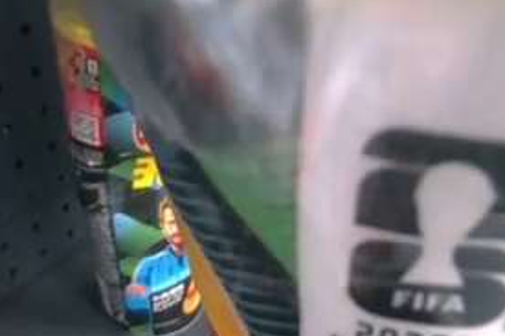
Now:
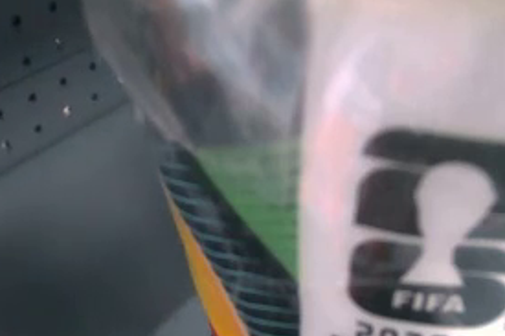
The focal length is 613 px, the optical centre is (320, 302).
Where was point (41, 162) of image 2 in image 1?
[78, 260]
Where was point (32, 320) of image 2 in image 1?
out of view
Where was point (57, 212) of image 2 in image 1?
[93, 306]
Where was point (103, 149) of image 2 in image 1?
hidden
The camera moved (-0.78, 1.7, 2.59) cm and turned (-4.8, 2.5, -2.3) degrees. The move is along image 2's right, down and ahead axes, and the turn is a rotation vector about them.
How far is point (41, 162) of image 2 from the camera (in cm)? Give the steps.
Same point in image 1: (78, 260)
Lens distortion: small
With the camera's turn undone = (78, 260) rotated by (4.8, -2.5, 2.3) degrees = (47, 196)
Shift in y = 196 − 162 = 34 px
Pixels from centre = 196 − 302 = -106 px
Depth = (focal length × move down − pixels from centre × move ahead) / shift = (613 × 1.7 − (-106) × 2.59) / 34 = (1042.1 − (-274.54)) / 34 = 1316.64 / 34 = 38.7 cm
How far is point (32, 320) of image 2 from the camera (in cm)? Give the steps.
Same point in image 1: out of view, so can't triangulate
Estimated depth ≈ 31.5 cm
